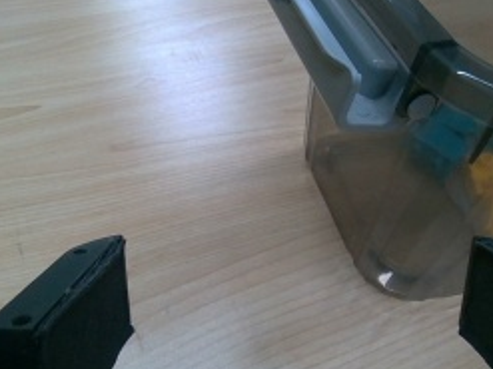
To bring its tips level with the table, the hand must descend 8.9 cm.
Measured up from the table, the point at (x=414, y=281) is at 1.8 cm.
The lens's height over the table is 18.3 cm.
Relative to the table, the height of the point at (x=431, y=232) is 5.5 cm.
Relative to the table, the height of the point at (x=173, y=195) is 0.0 cm.
